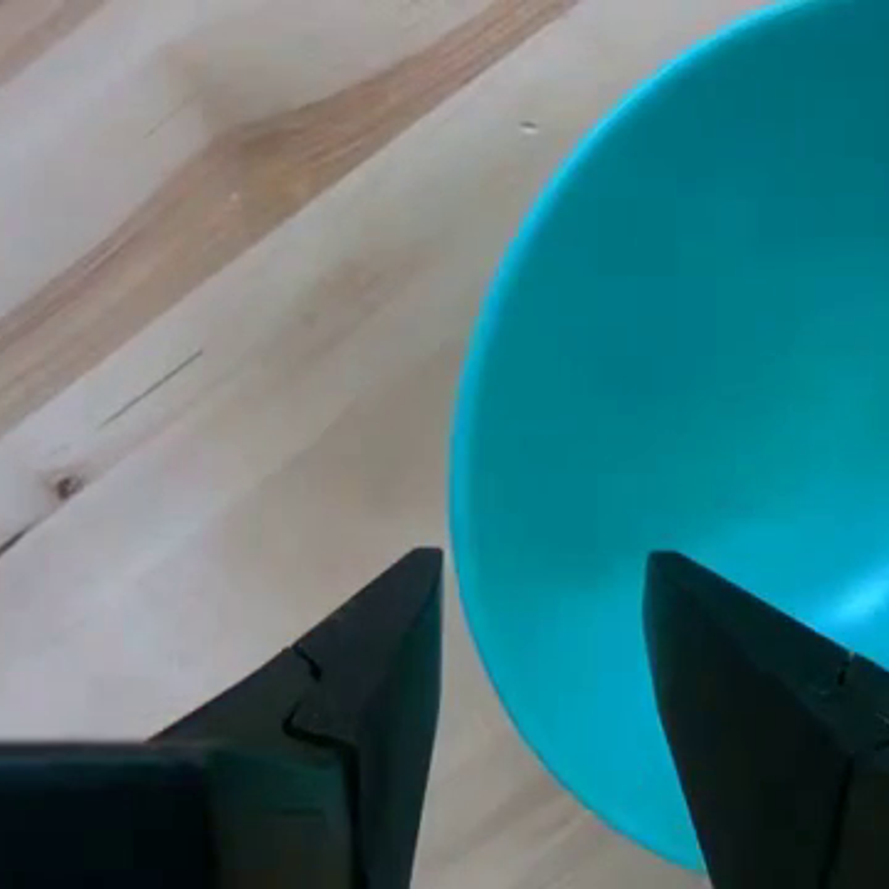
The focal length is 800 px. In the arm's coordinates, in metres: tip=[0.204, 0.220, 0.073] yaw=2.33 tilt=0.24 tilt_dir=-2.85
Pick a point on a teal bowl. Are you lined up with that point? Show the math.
Teal bowl: pixel (865, 369)
Spot straight below the gripper: (526, 541)
Gap right in the image ≈ 0.085 m
Gap up in the image ≈ 0.027 m
Image right, in the arm's axes = (cos(yaw), sin(yaw)) = (cos(2.33), sin(2.33)) = (-0.688, 0.725)
Image up, in the arm's axes = (-sin(yaw), cos(yaw)) = (-0.725, -0.688)
Move = gap right · image right + gap up · image up = 0.085 · (-0.688, 0.725) + 0.027 · (-0.725, -0.688) = (-0.078, 0.043) m
Target = tip + move = (0.204, 0.220) + (-0.078, 0.043) = (0.126, 0.263) m
Length of the move = √((-0.078)² + 0.043²) = 0.089 m
Lined up (within 0.02 m)? 0.089 ≥ 0.02, so no
